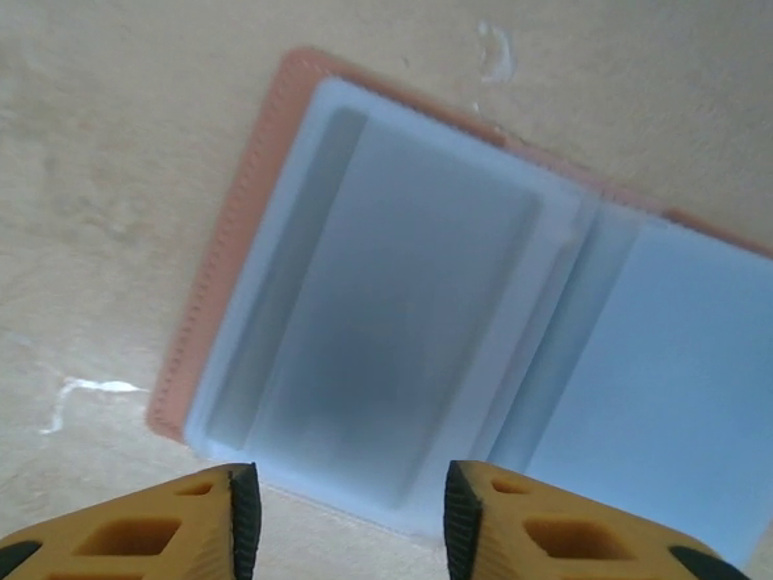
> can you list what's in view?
there's an open, book-like item with a stitched brownish-pink cover and pale bluish panels, plus two orange-yellow gripper fingers with black tips.
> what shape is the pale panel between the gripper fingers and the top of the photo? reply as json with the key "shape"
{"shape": "rectangle"}
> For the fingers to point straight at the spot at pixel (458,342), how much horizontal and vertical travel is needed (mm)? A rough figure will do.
right 27, up 1
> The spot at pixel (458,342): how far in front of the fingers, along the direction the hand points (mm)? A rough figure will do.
48
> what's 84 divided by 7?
84 divided by 7 is 12.
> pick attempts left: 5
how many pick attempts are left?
there are 5 pick attempts left.
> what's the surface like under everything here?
it's a beige, mottled surface with a few whitish marks on it.
